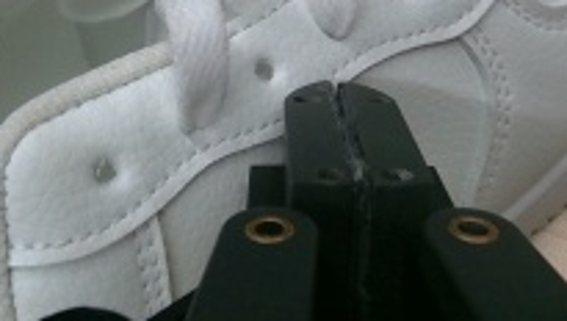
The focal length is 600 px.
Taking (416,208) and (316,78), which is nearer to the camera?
(416,208)

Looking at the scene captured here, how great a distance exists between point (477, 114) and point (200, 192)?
0.058 metres

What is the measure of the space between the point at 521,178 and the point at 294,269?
0.086 metres

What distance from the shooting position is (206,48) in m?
0.097

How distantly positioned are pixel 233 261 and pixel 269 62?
51mm

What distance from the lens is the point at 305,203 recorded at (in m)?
0.079

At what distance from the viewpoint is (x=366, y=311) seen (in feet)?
0.263

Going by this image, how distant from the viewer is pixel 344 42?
0.370 feet

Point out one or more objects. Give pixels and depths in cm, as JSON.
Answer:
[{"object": "sneaker", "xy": [283, 48], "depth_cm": 10.9}]

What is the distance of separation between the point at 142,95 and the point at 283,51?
2.8cm

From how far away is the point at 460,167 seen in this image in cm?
12.4

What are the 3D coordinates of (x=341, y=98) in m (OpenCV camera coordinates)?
(0.010, -0.011, 0.106)

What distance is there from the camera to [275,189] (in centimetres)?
9.3

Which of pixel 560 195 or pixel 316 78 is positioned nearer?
pixel 316 78

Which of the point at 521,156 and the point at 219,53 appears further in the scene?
the point at 521,156

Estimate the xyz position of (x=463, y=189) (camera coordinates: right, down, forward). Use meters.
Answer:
(0.037, 0.006, 0.126)

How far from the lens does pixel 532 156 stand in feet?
0.430

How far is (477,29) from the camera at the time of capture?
116 millimetres
